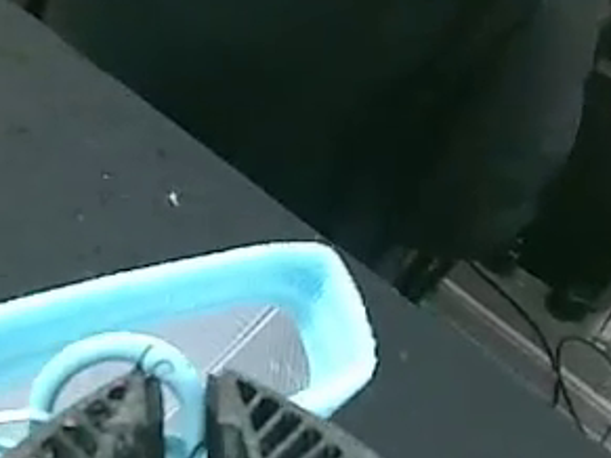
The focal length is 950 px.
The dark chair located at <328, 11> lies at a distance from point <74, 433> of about 54.2 cm.
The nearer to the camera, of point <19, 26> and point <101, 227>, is point <101, 227>.
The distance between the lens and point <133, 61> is 71.8 cm.
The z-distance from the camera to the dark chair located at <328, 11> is 62.8 cm.
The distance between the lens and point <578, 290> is 149.7 cm.
